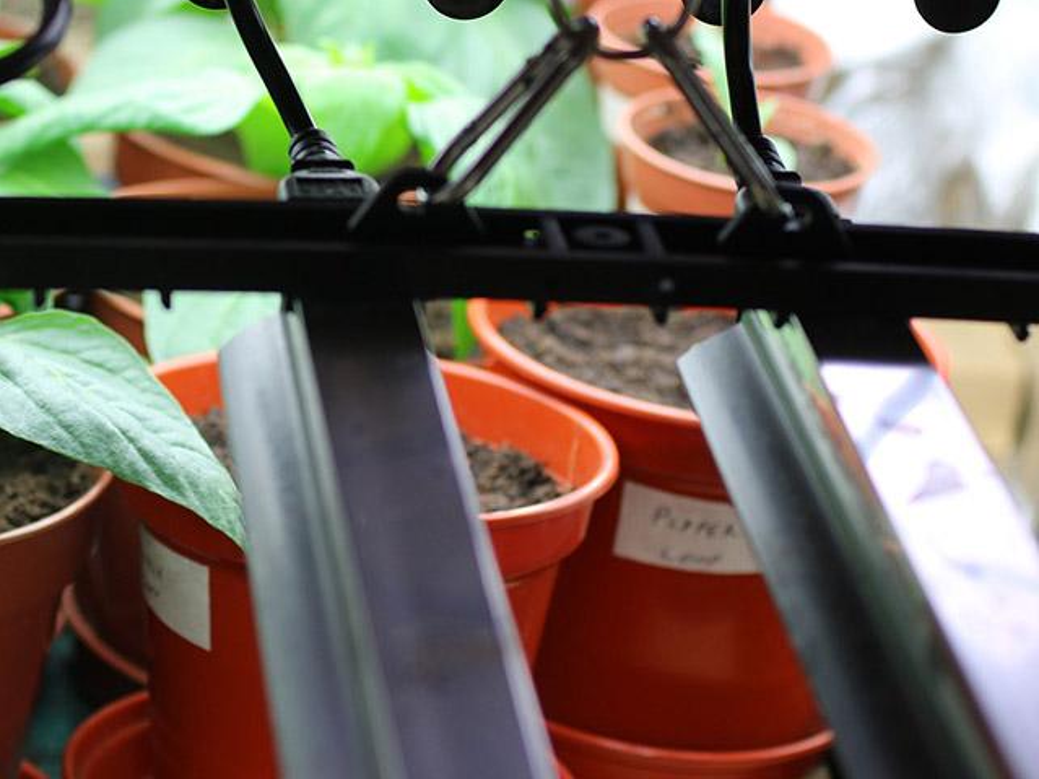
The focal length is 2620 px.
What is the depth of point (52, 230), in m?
0.47
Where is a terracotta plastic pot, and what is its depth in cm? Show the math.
Location: (660, 589)
Opposite edges: (514, 303), (725, 748)
Apparent size = sqrt((725 - 514)^2 + (748 - 303)^2) = 492 px
Physical size: about 14.5 cm
Depth = focal length * physical size / apparent size = 2620 * 14.5 / 492 = 77.2 cm
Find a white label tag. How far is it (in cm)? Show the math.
Location: (682, 532)
Opposite edges: (620, 514), (756, 561)
Apparent size = sqrt((756 - 620)^2 + (561 - 514)^2) = 144 px
Physical size: about 4.2 cm
Depth = focal length * physical size / apparent size = 2620 * 4.2 / 144 = 76.4 cm
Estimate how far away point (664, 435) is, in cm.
75.0
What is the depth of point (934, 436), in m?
0.47
